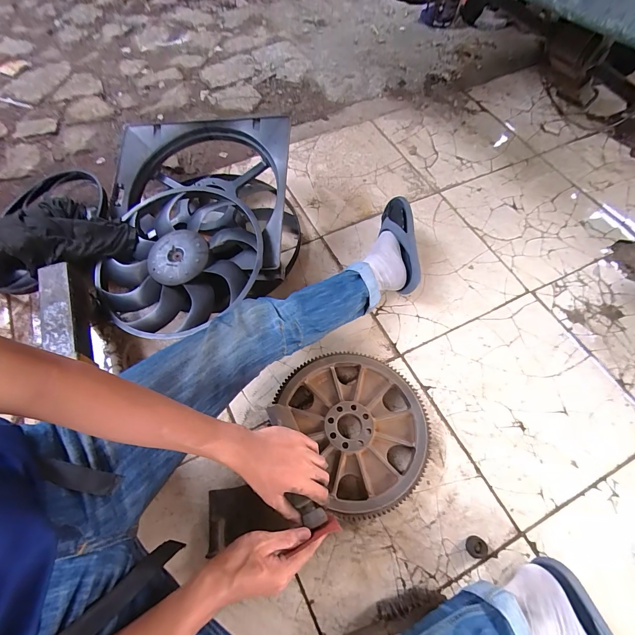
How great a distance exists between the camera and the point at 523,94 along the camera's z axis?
1.245 m

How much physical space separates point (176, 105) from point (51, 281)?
32.53 inches

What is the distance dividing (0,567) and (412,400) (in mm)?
617

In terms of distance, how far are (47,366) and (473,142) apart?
1.304 metres

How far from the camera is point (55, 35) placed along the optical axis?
1282 millimetres

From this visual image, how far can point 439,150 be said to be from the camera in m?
1.125

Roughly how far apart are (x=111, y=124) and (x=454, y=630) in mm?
1500

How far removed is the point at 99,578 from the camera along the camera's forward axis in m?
0.330

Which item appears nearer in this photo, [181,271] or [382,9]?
[181,271]

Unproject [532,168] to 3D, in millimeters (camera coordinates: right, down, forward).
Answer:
(683, -466, 1084)

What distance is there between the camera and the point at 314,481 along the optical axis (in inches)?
15.65

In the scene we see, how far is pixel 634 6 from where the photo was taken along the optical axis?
43.3 centimetres

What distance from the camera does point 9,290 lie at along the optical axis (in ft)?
2.455

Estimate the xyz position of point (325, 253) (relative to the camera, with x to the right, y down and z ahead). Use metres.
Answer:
(0.022, -0.172, 0.911)

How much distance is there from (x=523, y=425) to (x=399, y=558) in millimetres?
378

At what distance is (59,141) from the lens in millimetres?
1019

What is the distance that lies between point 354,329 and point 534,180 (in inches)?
30.73

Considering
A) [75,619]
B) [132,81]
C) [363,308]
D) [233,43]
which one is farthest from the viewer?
[233,43]

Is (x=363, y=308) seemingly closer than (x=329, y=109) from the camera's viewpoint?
Yes

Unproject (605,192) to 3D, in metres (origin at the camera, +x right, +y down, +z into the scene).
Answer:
(0.879, -0.376, 1.046)

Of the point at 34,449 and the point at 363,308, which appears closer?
the point at 34,449

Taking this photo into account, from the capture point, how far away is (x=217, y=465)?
0.632 meters

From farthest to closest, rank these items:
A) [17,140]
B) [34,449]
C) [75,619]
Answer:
[17,140]
[34,449]
[75,619]
